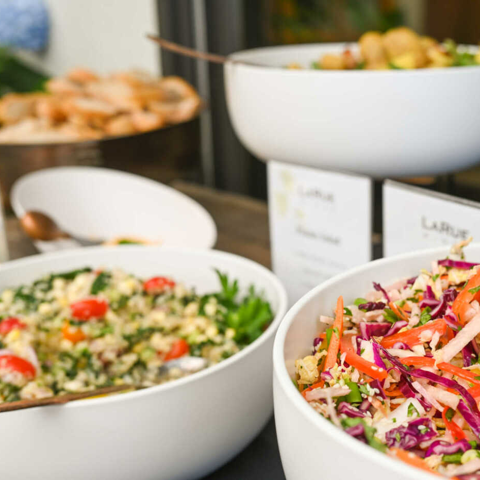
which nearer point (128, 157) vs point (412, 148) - Point (412, 148).
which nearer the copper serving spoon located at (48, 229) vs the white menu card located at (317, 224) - The white menu card.
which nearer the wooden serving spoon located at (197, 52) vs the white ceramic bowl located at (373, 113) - The white ceramic bowl.
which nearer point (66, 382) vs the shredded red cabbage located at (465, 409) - The shredded red cabbage located at (465, 409).
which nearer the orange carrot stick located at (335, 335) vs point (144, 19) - The orange carrot stick located at (335, 335).
